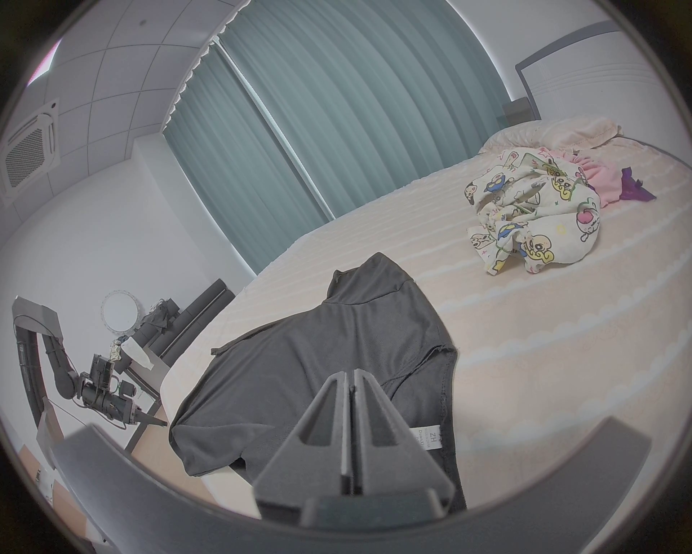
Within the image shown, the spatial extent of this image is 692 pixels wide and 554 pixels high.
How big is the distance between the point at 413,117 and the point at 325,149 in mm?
741

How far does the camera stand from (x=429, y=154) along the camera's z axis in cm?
119.3

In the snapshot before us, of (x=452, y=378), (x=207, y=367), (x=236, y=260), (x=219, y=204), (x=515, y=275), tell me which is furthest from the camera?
(x=236, y=260)

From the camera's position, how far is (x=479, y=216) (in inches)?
11.93

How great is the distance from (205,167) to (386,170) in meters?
2.108

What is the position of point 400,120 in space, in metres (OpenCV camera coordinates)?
(0.409, -1.154, 1.103)

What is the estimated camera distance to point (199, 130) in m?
1.446

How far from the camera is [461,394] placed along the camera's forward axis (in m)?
0.129

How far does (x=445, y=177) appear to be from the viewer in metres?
0.762

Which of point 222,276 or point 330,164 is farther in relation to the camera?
point 222,276

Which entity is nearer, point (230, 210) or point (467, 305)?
point (467, 305)

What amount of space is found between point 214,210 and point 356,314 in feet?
8.784

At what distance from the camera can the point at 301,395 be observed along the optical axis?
0.215 m

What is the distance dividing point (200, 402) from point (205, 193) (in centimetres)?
262.3

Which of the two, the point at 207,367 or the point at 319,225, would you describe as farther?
the point at 319,225

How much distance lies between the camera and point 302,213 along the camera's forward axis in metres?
1.815

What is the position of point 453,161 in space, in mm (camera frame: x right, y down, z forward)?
(821, -878, 1168)

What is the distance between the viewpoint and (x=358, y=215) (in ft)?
3.418

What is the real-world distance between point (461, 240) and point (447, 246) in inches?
1.08

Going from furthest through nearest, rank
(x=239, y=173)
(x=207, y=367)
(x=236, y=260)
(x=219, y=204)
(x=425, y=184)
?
(x=236, y=260), (x=219, y=204), (x=239, y=173), (x=425, y=184), (x=207, y=367)

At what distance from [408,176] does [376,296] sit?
140.0cm

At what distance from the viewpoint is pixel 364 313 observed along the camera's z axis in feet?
0.936

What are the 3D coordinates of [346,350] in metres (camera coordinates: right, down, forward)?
(0.001, 0.099, 0.243)
